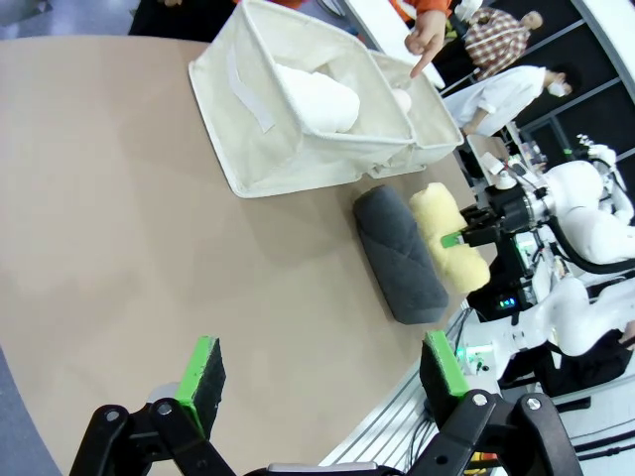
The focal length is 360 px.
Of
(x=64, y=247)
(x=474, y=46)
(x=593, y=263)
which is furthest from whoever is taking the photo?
(x=474, y=46)

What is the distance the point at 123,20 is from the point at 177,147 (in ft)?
5.21

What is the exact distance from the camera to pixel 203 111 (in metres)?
0.43

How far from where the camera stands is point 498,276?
1997 mm

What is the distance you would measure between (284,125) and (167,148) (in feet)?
0.45

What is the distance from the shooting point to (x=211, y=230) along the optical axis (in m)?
0.39

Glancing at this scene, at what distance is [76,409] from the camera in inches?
8.89

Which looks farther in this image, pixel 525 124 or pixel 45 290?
pixel 525 124

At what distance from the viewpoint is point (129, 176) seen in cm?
33.5

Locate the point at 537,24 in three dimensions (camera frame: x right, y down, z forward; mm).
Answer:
(2029, -2018, 2422)

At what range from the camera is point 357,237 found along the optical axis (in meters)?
0.56

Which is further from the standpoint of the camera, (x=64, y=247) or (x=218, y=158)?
(x=218, y=158)

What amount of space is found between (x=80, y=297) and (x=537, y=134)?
4764 mm

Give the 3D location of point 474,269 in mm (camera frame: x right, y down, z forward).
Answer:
(295, 48, 629)

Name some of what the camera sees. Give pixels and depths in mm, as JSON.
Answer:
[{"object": "baskets", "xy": [248, 130], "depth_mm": 400}]

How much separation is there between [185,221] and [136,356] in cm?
15.0

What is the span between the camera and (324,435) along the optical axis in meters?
0.38

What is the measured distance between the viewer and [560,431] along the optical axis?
0.07 m
